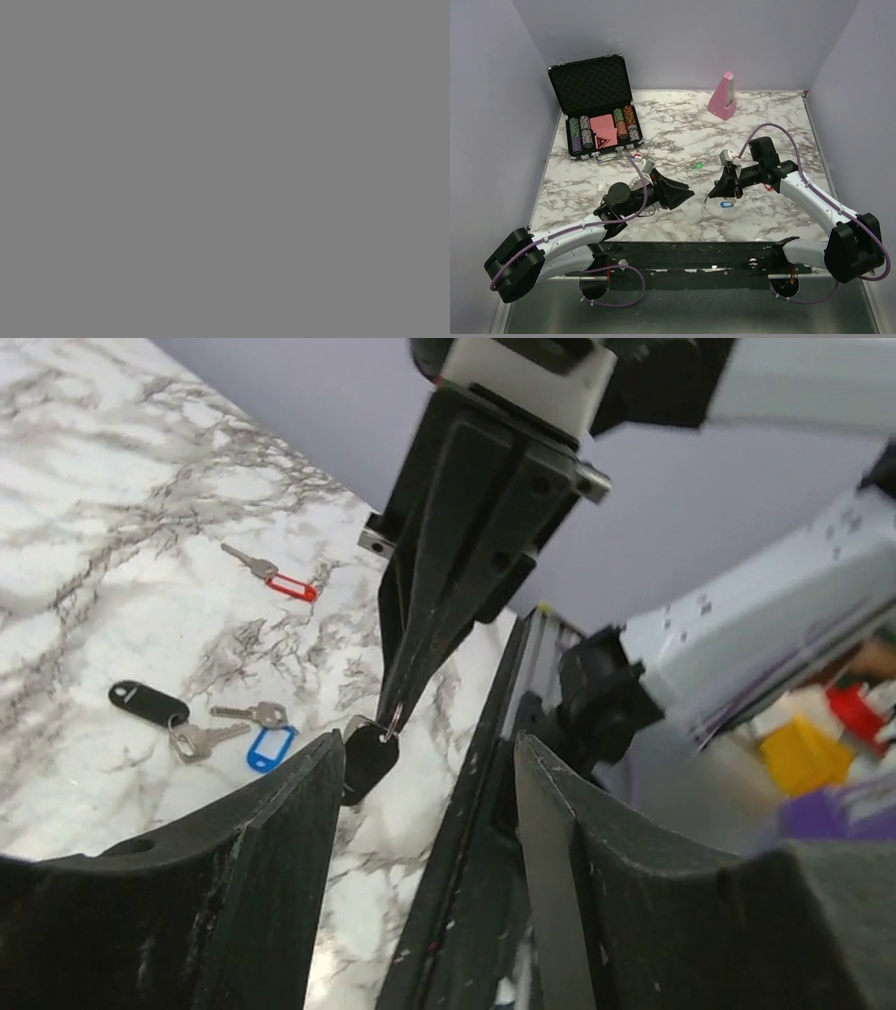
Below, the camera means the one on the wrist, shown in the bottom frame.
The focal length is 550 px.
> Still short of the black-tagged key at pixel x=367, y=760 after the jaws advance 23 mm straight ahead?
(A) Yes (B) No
A
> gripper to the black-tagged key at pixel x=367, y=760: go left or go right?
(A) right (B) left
B
